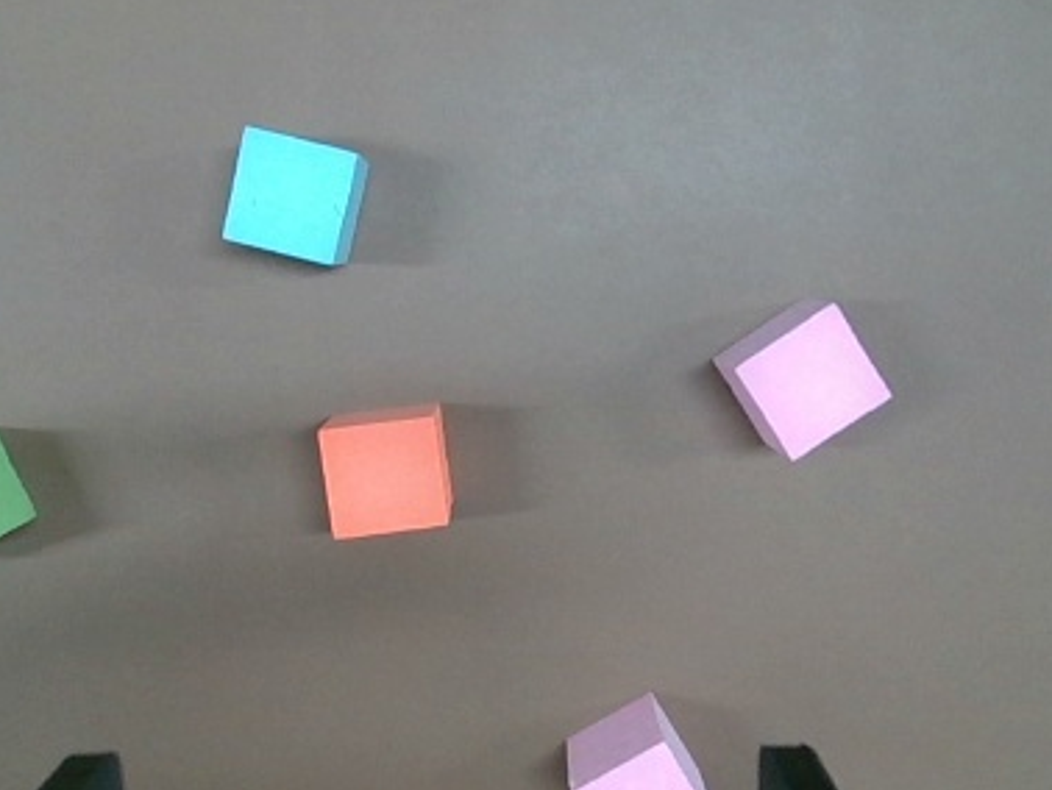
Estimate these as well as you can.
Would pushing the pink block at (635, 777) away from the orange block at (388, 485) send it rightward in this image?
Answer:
Yes.
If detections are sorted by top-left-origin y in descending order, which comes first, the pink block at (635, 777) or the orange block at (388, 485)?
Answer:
The pink block.
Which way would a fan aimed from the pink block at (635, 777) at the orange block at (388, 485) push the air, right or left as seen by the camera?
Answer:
Left.
